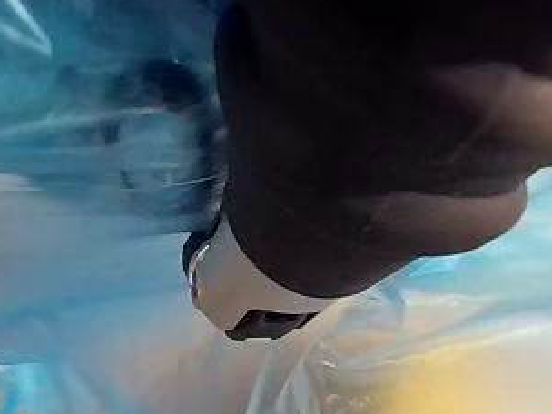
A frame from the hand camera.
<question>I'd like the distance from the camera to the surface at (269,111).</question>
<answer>~9 cm</answer>
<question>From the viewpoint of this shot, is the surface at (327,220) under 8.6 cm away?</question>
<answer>Nope</answer>
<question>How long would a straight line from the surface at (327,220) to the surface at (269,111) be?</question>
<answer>~3 cm</answer>
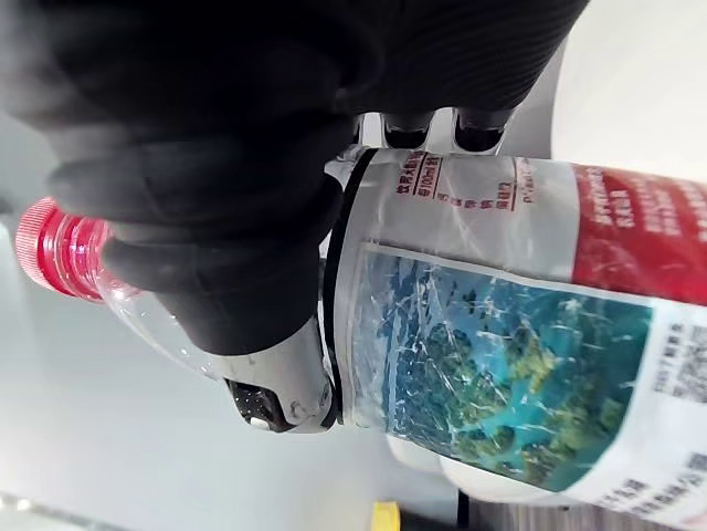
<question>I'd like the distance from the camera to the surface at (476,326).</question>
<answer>~8 cm</answer>
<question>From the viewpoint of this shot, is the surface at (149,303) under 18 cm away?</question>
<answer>Yep</answer>
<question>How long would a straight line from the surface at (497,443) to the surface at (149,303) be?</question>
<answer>~10 cm</answer>
